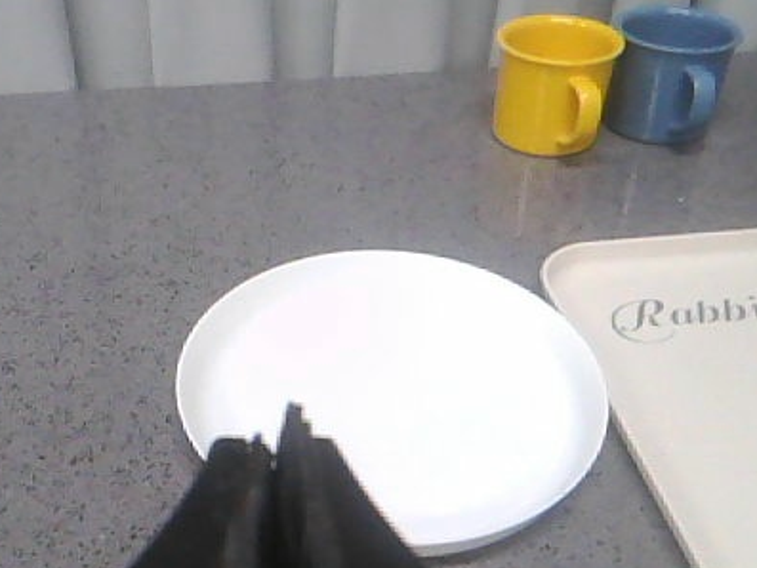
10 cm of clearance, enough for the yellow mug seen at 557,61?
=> Yes.
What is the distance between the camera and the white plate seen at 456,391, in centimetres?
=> About 43.2 cm.
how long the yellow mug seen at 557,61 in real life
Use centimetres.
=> About 9.4 cm.
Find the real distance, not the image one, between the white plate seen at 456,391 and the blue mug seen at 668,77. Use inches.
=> About 10.8 in.
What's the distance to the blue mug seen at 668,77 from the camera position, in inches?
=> About 22.6 in.
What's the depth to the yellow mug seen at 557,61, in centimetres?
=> About 55.6 cm.
